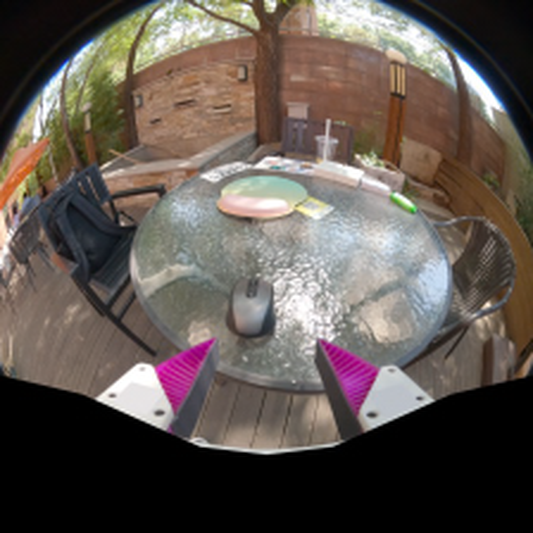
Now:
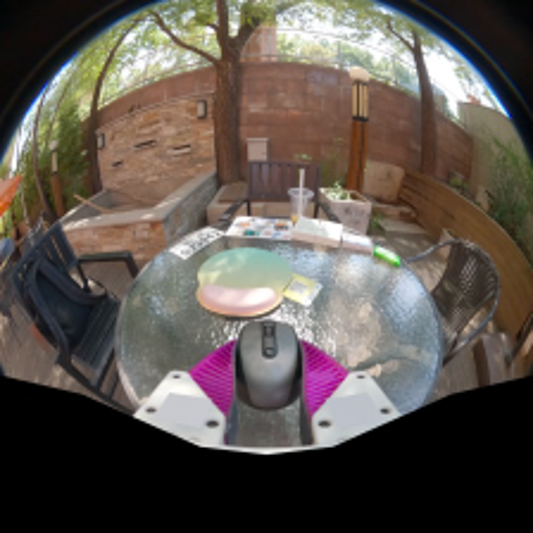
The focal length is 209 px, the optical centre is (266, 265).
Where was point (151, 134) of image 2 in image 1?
[190, 94]
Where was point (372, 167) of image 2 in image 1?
[410, 146]
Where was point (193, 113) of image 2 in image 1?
[234, 76]
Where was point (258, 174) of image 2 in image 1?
[293, 131]
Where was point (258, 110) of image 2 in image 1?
[299, 78]
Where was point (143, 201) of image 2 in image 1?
[181, 155]
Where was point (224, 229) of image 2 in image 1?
[253, 164]
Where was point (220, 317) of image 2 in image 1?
[235, 219]
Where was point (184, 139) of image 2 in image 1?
[224, 99]
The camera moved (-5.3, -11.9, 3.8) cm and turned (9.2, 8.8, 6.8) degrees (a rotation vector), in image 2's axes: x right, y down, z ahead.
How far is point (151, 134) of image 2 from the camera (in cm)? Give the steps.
Match in image 1: (190, 94)
Lens distortion: too large to triangulate
Depth by eye: about 257.0 cm
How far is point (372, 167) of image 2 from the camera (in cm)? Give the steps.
Match in image 1: (410, 146)
Lens distortion: too large to triangulate
Depth by eye: about 293.9 cm
